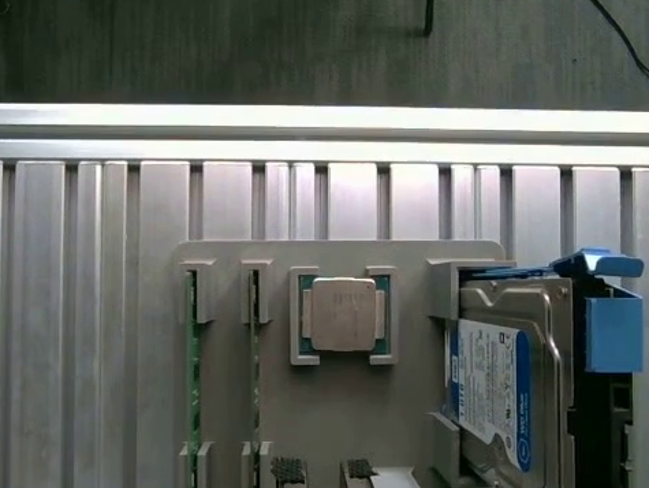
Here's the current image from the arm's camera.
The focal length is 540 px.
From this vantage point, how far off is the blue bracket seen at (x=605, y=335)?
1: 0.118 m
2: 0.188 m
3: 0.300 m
2
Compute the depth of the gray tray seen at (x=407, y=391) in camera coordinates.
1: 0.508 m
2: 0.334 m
2
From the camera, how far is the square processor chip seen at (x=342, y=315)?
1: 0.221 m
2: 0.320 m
2
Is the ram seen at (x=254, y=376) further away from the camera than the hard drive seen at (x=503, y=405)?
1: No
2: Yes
2
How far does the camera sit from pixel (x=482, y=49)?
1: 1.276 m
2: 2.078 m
1
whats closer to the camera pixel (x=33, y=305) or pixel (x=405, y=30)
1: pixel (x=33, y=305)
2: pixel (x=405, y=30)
1
